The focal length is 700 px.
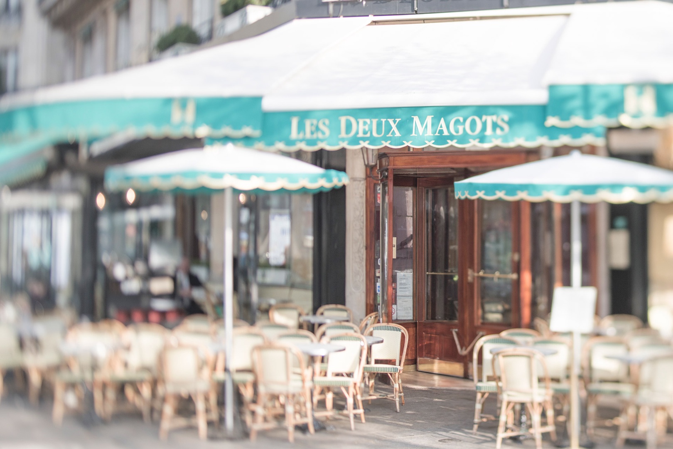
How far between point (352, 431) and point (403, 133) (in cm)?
296

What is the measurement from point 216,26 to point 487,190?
6.27 meters

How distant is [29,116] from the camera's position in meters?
6.48

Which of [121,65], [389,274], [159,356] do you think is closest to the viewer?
[159,356]

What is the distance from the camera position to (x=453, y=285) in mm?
10531

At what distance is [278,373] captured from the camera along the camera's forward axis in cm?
645

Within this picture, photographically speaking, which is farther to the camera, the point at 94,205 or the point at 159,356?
the point at 94,205

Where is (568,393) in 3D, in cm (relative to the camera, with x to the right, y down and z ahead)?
(218, 159, 656)

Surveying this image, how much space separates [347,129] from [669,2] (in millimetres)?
4711

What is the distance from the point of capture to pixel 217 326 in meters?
8.17

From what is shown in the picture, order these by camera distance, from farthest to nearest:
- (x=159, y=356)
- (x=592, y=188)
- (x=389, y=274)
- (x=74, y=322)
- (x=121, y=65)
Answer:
(x=121, y=65) → (x=389, y=274) → (x=74, y=322) → (x=159, y=356) → (x=592, y=188)

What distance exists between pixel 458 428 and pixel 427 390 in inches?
81.2

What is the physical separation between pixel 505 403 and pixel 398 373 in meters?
1.85

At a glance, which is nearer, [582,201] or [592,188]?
[592,188]

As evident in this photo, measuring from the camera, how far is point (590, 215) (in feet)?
28.1

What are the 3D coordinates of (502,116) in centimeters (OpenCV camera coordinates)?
(150, -98, 628)

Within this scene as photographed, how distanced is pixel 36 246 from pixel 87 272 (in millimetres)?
3066

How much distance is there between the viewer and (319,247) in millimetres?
10508

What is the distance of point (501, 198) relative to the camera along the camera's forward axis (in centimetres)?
937

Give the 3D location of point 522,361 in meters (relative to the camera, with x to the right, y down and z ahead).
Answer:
(1.65, 1.21, 6.18)

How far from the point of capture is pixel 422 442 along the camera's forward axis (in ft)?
21.2

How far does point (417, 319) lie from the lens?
419 inches

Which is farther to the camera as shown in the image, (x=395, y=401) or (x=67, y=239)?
(x=67, y=239)
